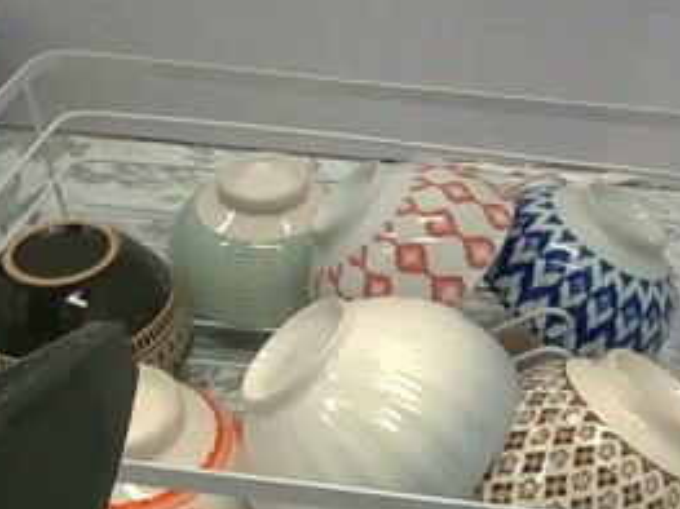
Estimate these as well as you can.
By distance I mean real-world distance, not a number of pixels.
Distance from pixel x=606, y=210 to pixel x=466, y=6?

They're about 261 millimetres apart.

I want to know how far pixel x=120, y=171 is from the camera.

Pixel x=120, y=171 sits about 710 millimetres away.

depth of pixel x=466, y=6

It's roughly 694 millimetres from the lens.

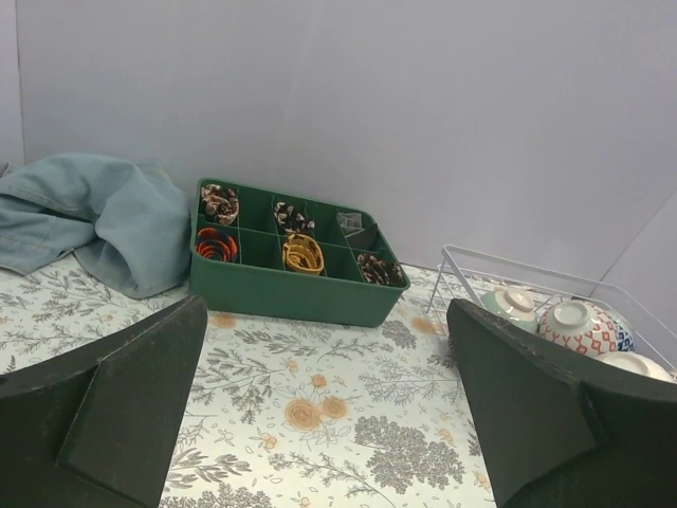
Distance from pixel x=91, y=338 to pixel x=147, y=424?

They're about 402 millimetres apart.

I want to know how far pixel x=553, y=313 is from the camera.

Pixel x=553, y=313 sits about 654 millimetres away.

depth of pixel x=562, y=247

It's roughly 906 millimetres from the lens.

